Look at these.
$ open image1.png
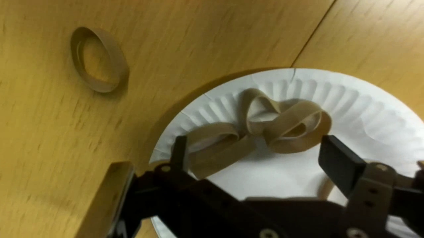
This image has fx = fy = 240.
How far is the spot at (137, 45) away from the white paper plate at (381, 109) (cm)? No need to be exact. Roughly 17 centimetres.
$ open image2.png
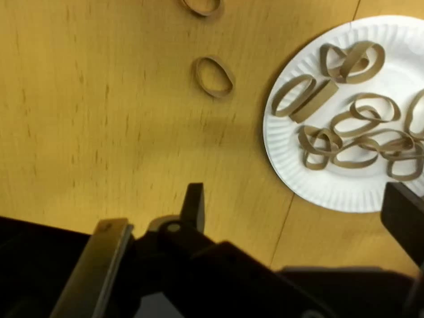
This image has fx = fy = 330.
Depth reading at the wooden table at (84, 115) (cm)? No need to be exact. It's roughly 42 centimetres from the lens.
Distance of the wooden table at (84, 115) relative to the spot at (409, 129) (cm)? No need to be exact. I get 38 centimetres.
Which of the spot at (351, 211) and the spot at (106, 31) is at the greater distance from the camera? The spot at (351, 211), I'd say.
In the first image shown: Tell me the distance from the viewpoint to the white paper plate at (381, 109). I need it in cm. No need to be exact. It's 16 centimetres away.
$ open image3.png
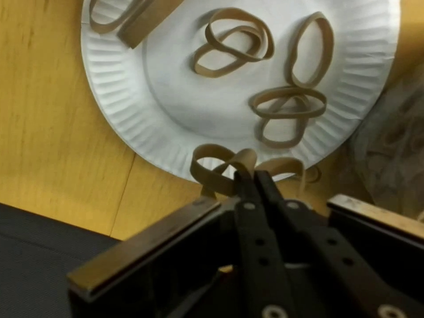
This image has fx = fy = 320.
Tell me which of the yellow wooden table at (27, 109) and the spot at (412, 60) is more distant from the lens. The yellow wooden table at (27, 109) is the farther one.
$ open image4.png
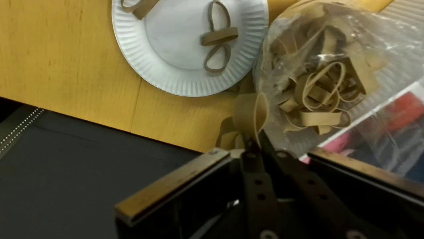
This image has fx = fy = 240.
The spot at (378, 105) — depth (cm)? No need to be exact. 25 centimetres, roughly.
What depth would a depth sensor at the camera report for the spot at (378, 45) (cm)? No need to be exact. Its depth is about 22 centimetres.
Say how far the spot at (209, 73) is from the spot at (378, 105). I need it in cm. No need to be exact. About 25 centimetres, straight-line.
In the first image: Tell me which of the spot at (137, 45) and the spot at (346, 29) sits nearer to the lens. Going with the spot at (346, 29).
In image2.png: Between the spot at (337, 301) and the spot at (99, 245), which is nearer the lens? the spot at (337, 301)
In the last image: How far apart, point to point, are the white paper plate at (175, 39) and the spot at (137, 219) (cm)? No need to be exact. The distance is about 34 centimetres.
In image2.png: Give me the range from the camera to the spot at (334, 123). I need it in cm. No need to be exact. Its depth is about 36 centimetres.
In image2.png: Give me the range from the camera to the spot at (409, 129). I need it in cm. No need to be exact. The spot at (409, 129) sits about 35 centimetres away.
